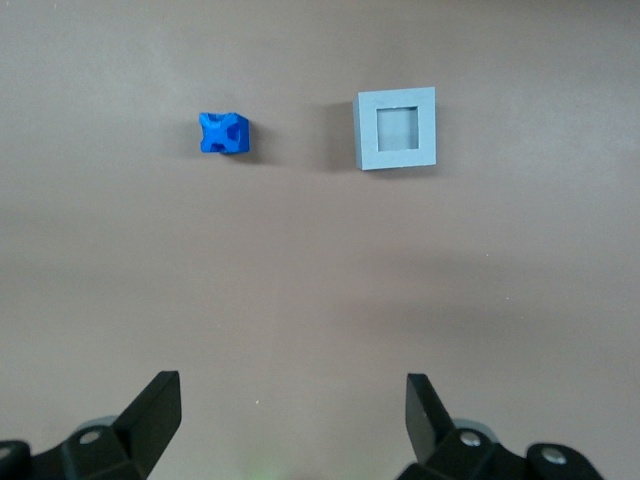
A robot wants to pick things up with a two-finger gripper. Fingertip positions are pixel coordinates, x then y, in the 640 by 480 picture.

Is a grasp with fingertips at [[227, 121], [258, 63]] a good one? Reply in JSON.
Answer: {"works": false, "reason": "finger_hits_object"}

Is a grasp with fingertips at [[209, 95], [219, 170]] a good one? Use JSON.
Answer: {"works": true}

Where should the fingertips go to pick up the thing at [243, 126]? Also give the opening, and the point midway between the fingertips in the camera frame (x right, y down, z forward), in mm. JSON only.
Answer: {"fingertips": [[218, 162], [232, 103]], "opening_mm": 73, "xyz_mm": [-121, -131, 470]}

